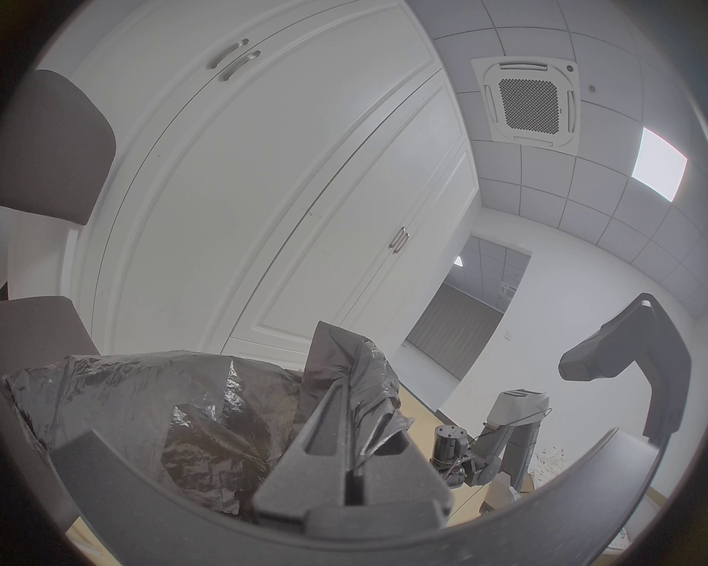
the spot at pixel column 405, row 152 range from camera - 0.601 metres
depth of the spot at pixel column 331, row 315 - 0.742 metres
the spot at pixel column 363, row 261 depth from viewpoint - 0.715 metres
the spot at pixel column 388, row 267 vs the spot at pixel column 212, row 307 nearer - the spot at pixel column 212, row 307
closer to viewer the spot at pixel column 521, row 306 vs the spot at pixel column 399, row 167 - the spot at pixel column 399, row 167
d(the spot at pixel column 405, row 152, the spot at pixel column 212, row 307) - 0.810 metres
